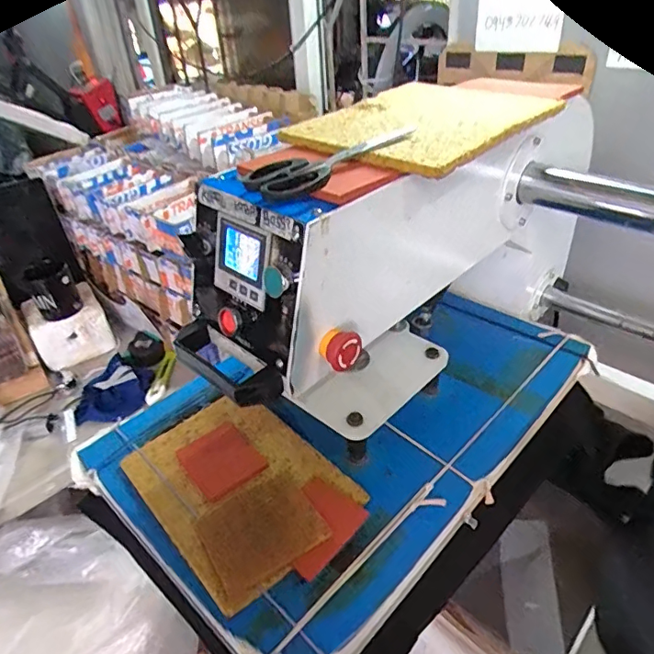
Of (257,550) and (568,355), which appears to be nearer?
(257,550)

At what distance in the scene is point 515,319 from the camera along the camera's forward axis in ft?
2.809

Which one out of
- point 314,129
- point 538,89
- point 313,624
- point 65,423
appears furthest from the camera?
point 65,423

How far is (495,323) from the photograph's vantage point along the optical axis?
84.6cm

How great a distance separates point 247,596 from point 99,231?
0.931 metres

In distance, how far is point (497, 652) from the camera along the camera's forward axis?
0.591 meters

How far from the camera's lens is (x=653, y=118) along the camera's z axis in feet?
2.878

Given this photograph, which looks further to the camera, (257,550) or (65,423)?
(65,423)

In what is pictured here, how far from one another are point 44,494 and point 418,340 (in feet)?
2.332

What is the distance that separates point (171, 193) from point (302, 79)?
0.502 metres

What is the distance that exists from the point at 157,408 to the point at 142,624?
0.457m

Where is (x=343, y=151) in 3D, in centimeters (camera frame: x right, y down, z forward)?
(1.5, -16.7, 48.5)

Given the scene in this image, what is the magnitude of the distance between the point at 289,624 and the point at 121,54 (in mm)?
2364

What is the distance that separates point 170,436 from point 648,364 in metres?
0.935

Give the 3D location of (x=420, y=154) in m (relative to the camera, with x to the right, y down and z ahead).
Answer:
(0.086, -0.158, 0.468)

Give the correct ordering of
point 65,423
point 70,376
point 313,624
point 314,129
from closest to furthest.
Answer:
point 313,624 < point 314,129 < point 65,423 < point 70,376

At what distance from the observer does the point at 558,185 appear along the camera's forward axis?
0.686m

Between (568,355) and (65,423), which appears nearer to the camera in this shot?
(568,355)

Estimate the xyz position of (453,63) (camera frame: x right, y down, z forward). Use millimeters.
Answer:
(250, -521, 1009)

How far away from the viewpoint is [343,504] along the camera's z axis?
1.824 feet

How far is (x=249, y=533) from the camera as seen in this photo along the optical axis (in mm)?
533

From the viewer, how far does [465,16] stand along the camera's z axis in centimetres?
94.7

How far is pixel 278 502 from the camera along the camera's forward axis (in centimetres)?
56.0
